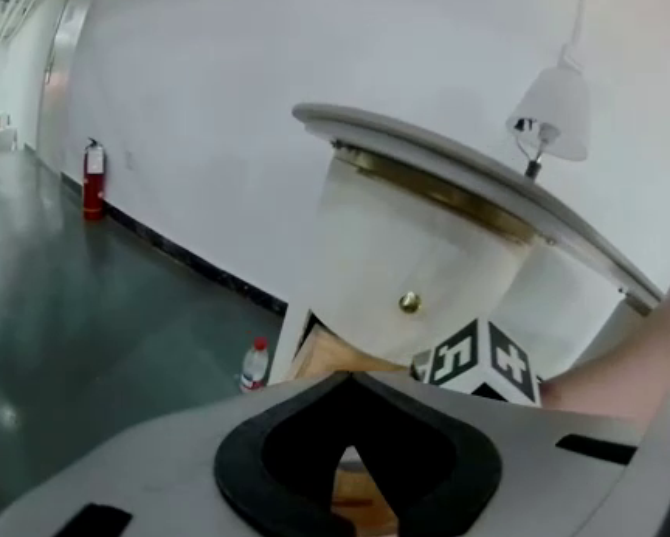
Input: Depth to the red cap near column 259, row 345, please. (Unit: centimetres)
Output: Approximately 60.1 centimetres.
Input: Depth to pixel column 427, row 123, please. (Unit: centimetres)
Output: Approximately 61.5 centimetres.
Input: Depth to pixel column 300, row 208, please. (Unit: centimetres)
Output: Approximately 82.0 centimetres.
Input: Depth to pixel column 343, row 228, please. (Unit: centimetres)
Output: Approximately 31.3 centimetres.
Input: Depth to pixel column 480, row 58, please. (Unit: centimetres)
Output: Approximately 48.9 centimetres.
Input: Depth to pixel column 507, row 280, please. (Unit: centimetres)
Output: Approximately 27.8 centimetres.
